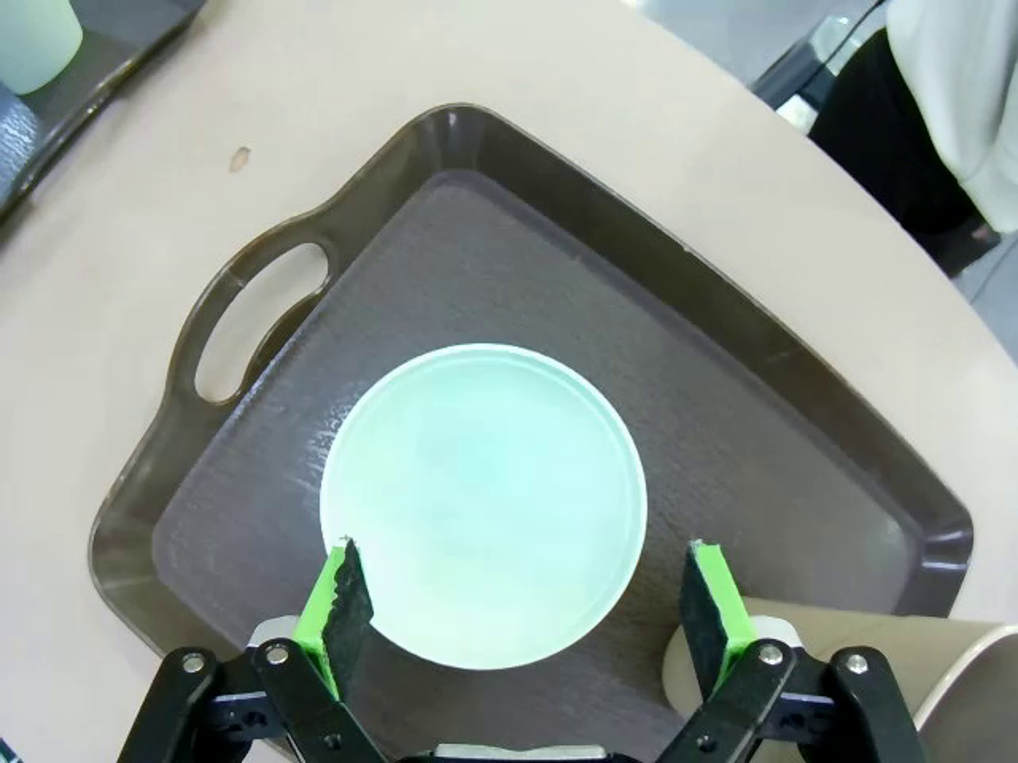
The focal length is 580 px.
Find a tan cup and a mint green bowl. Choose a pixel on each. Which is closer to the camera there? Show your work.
Tan cup: pixel (956, 668), depth ≈ 9.7 cm
Mint green bowl: pixel (485, 485), depth ≈ 19.9 cm
Comparison: 9.7 < 19.9
Closer: tan cup
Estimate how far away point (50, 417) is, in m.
0.223
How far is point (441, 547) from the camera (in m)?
0.192
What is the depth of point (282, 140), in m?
0.261
